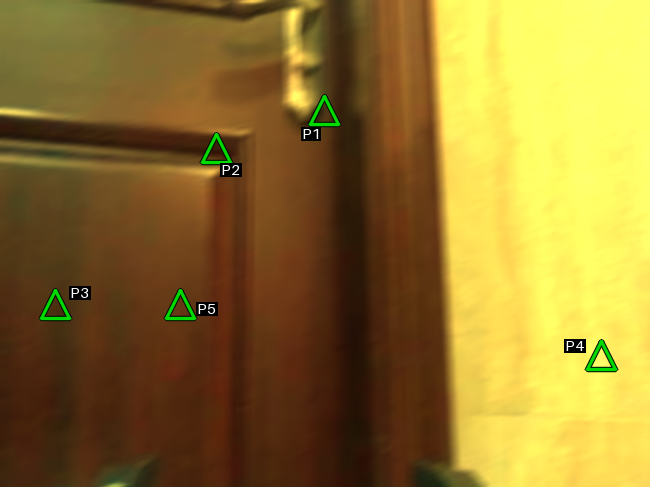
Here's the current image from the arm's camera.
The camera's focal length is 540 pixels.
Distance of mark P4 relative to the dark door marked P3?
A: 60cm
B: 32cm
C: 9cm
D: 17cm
A
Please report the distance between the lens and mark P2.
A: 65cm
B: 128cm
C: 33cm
A
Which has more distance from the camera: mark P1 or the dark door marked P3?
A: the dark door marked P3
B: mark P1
B
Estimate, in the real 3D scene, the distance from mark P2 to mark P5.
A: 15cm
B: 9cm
A
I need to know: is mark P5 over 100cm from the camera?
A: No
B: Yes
A
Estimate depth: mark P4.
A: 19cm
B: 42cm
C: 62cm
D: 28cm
C
